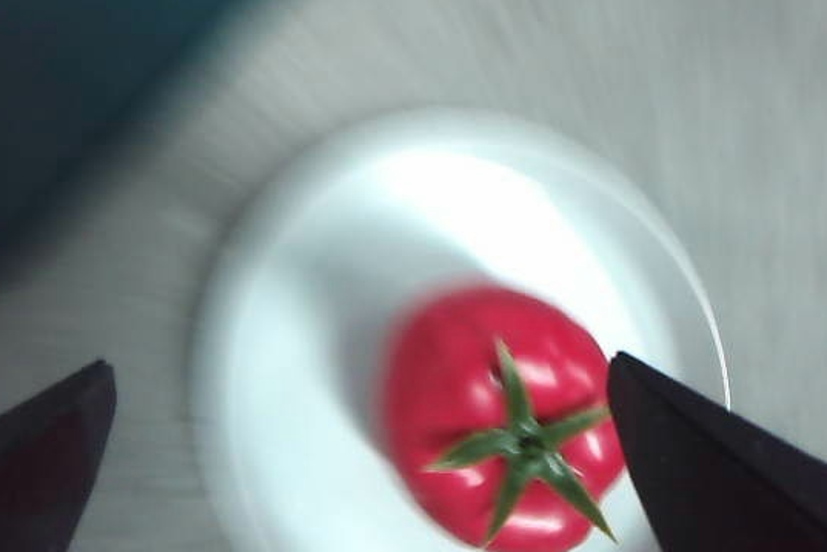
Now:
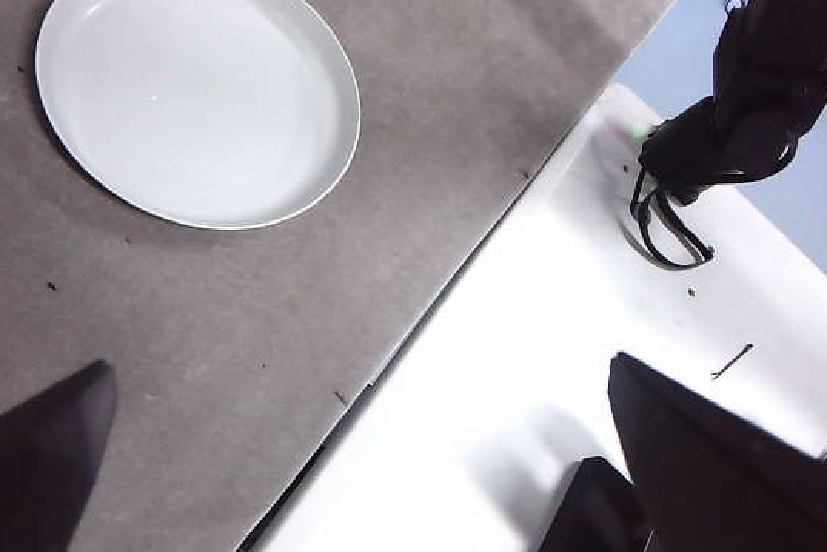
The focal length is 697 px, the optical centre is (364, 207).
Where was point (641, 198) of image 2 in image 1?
out of view
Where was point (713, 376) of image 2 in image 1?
out of view
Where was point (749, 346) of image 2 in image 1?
out of view
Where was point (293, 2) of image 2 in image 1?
[582, 184]
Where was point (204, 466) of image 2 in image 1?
out of view
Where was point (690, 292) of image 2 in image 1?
out of view
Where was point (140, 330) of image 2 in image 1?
out of view
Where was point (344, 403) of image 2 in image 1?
out of view
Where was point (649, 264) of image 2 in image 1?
out of view
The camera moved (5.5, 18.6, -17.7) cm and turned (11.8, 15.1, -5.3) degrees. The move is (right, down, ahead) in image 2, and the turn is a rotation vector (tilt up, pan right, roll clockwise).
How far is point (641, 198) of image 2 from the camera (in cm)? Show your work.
Match in image 1: out of view, so can't triangulate
Depth by eye ≈ 56.6 cm
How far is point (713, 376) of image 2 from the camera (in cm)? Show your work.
Match in image 1: out of view, so can't triangulate
Depth by eye ≈ 51.5 cm
